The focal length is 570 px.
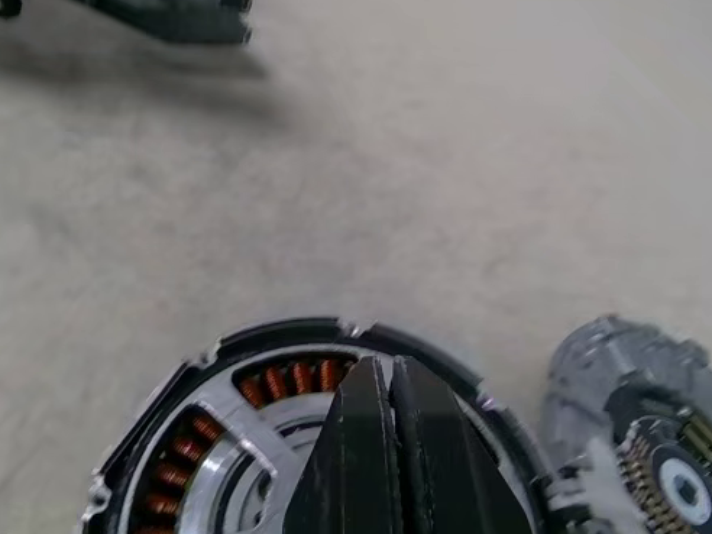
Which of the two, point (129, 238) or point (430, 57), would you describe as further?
point (430, 57)

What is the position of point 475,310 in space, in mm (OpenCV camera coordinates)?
(37, 14, 181)

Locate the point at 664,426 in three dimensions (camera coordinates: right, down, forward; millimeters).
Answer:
(82, 43, 154)

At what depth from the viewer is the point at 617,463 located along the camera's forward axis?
0.133 m

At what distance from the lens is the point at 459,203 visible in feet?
0.689

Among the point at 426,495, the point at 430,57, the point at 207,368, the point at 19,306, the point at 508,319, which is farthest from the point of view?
the point at 430,57

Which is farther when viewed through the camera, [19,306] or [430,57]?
[430,57]

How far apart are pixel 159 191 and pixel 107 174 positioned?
18 mm

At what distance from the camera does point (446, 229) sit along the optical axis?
0.201 metres

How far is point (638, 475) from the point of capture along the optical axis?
0.452 feet

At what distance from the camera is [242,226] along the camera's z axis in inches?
7.07

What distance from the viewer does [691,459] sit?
15.0cm

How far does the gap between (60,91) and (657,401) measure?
21.4 cm

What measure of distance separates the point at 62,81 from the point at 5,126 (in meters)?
0.029

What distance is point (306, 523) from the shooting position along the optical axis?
65mm

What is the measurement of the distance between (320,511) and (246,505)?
41 mm

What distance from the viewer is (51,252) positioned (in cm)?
15.7

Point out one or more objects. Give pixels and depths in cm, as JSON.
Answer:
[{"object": "lid", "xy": [679, 488], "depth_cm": 14.2}, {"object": "housing", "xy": [158, 424], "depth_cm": 10.1}, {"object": "spoked rotor", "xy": [229, 504], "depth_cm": 10.0}]
